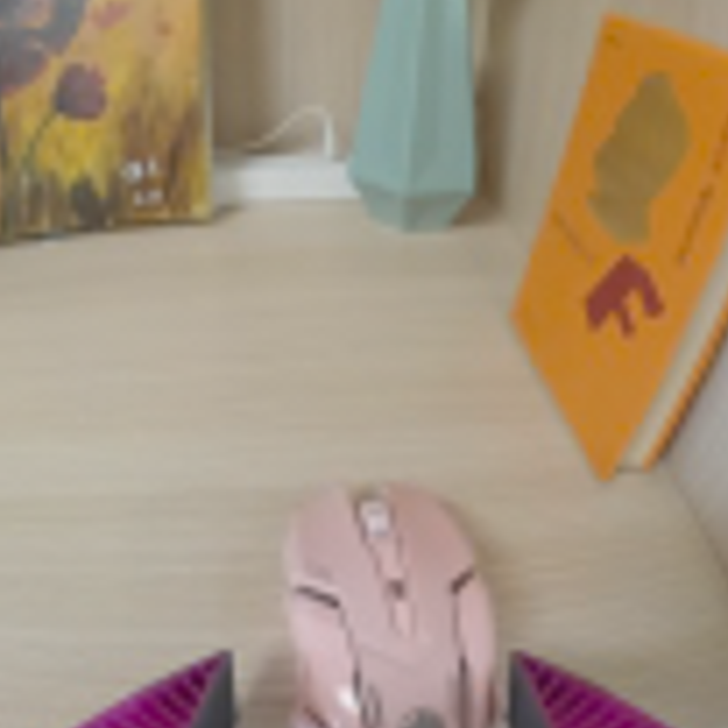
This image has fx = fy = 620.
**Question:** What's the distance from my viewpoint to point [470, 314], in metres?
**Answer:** 0.375 m.

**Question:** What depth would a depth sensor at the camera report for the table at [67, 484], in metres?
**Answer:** 0.253 m.

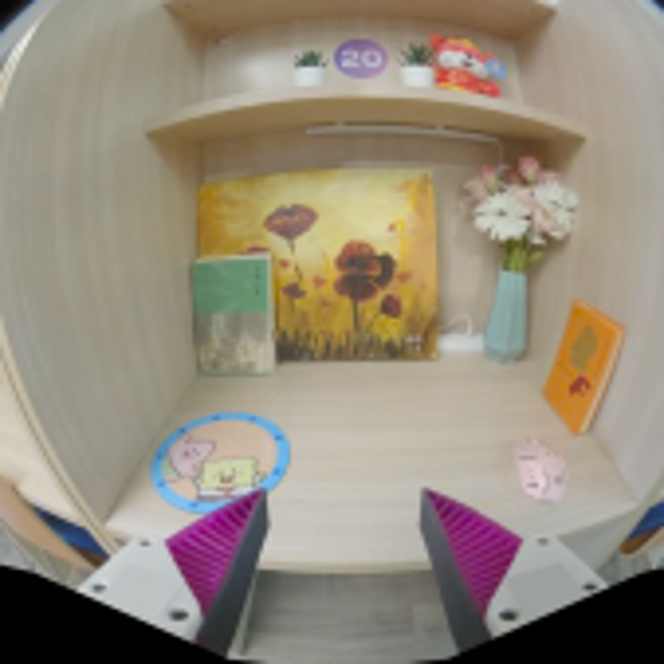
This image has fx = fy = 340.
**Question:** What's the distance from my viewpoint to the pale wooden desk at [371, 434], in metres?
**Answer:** 0.503 m.

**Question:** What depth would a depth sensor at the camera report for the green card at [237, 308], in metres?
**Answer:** 0.668 m.

